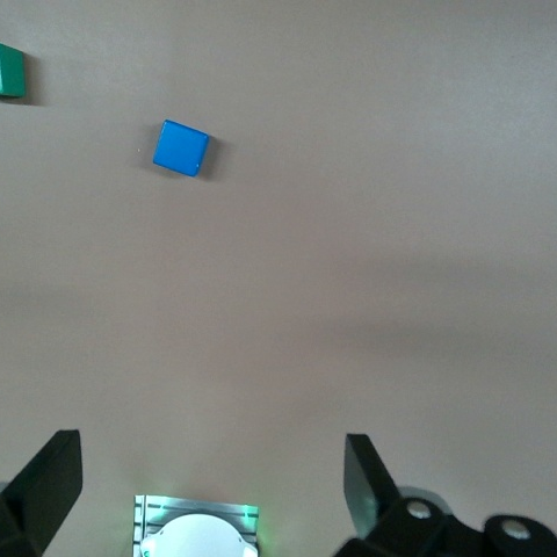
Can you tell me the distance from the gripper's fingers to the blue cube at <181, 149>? about 39.4 cm
